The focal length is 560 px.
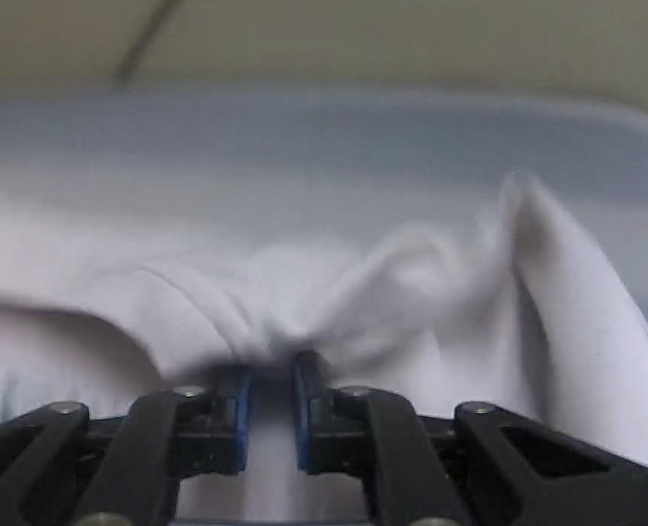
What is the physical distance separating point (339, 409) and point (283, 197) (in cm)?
11.2

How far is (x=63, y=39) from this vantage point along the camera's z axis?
315 millimetres

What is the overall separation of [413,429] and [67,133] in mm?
203

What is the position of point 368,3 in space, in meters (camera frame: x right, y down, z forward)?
(0.029, -0.162, 0.323)

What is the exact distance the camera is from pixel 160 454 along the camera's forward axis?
7.4cm

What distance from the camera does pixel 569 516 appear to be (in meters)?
0.060

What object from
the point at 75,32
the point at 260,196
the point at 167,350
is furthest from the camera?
the point at 75,32

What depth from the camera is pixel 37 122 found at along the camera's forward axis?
22.8cm

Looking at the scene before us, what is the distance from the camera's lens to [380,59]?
0.344m

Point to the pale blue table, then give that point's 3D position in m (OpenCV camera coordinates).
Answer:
(283, 140), at (-0.016, -0.050, 0.223)

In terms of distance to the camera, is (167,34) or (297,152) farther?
(167,34)

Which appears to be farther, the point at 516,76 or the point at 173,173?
the point at 516,76

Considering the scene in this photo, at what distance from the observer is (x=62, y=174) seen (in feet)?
0.660

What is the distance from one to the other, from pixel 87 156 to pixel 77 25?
0.161 m

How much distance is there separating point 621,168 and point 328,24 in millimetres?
198

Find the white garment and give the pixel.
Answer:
(433,277)

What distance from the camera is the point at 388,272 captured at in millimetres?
146

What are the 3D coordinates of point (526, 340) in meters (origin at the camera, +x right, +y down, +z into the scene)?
(0.056, 0.021, 0.147)

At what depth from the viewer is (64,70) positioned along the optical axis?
329 millimetres
